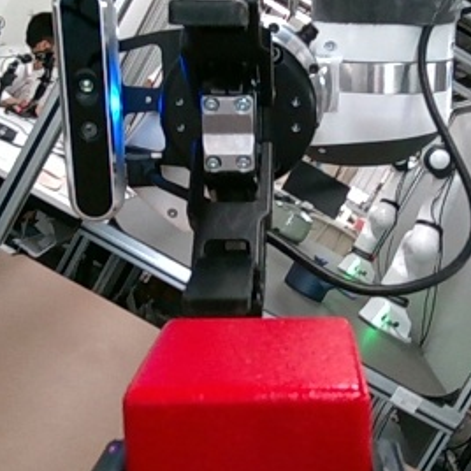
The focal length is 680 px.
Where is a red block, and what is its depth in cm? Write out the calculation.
Position in the image: (246, 412)
Endpoints: (126, 466), (371, 461)
Size in the image = sqrt((371 - 126)^2 + (466 - 461)^2) = 245 px
Real size ≈ 4.9 cm
Depth = focal length * real size / size in the image = 680 * 4.9 / 245 = 13.6 cm
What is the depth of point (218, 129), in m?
0.311
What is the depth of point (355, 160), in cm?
45.8
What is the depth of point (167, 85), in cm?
32.7
